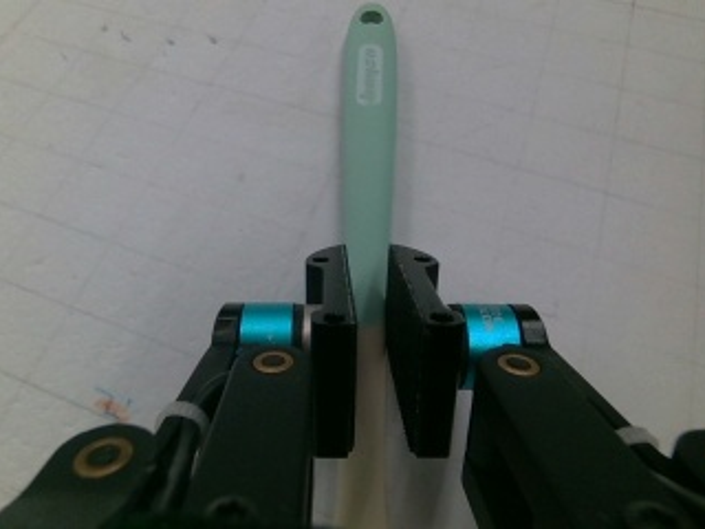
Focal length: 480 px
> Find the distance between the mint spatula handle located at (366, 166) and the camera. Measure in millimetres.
126 millimetres
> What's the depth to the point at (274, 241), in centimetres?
12.5 centimetres
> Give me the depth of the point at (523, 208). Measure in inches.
5.2 inches
